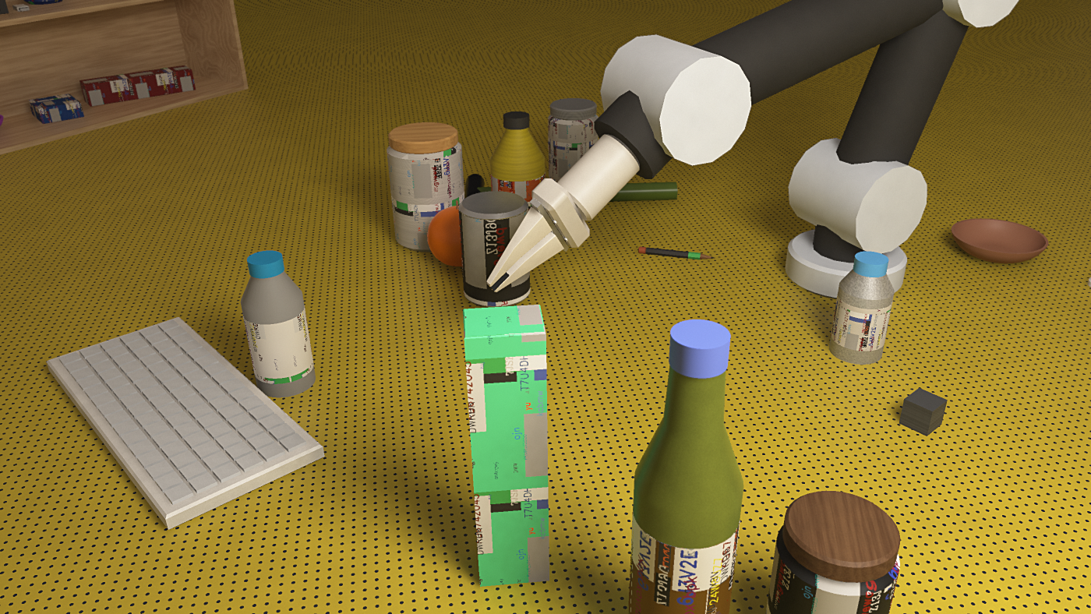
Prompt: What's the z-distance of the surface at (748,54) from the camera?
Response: around 0.814 metres

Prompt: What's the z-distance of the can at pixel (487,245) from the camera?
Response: around 0.926 metres

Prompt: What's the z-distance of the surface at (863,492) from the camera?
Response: around 0.692 metres

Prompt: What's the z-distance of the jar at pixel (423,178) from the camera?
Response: around 1.046 metres

